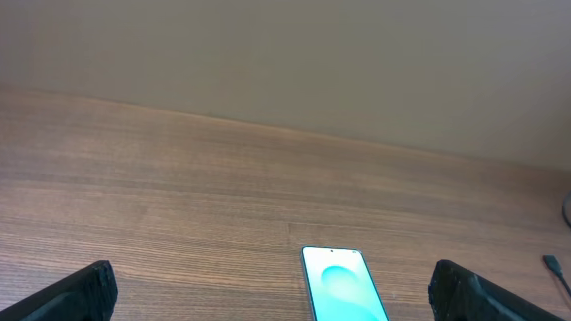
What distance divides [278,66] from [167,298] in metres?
0.426

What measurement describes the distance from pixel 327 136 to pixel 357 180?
0.497 ft

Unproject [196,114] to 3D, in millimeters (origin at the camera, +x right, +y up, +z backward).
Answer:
(-166, 86, -602)

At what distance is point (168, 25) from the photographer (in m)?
0.525

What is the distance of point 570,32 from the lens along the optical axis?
0.593 metres

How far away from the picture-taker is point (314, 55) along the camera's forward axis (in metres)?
0.572

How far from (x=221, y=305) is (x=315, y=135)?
0.414 meters

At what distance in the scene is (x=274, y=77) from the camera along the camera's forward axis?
586 mm

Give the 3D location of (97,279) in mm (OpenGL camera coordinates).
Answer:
(-50, -32, -84)

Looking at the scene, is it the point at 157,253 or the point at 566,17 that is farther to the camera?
the point at 566,17

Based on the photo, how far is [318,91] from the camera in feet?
1.991

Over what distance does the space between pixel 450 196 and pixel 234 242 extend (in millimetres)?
377

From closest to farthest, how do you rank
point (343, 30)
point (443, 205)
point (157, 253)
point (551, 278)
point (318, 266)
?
point (157, 253)
point (318, 266)
point (551, 278)
point (443, 205)
point (343, 30)

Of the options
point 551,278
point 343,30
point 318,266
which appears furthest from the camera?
point 343,30

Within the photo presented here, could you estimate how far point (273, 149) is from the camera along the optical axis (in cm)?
54.8

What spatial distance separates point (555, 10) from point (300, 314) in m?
0.664

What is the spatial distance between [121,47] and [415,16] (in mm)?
499

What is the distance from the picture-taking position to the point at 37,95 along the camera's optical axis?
0.535 meters

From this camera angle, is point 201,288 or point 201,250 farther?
point 201,250

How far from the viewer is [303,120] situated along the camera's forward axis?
634 millimetres

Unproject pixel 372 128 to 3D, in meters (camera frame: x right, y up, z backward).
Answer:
(0.175, 0.064, -0.658)

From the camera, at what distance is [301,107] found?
62.1cm

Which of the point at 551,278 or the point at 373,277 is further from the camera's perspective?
the point at 551,278
